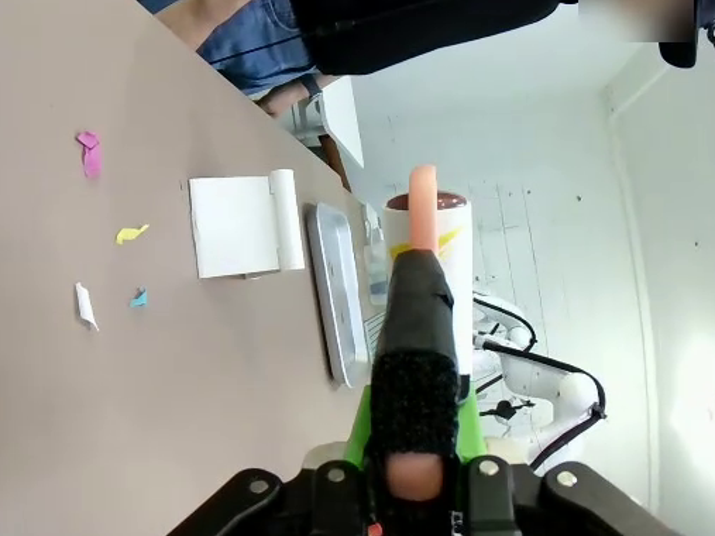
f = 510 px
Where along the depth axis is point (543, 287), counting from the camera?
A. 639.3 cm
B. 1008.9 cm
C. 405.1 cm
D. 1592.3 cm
C
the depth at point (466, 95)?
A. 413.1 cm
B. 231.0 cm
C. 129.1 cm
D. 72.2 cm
A
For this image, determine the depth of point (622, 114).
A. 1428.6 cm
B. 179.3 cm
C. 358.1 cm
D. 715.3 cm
C
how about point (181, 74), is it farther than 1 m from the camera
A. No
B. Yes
A
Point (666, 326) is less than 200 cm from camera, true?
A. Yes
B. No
B
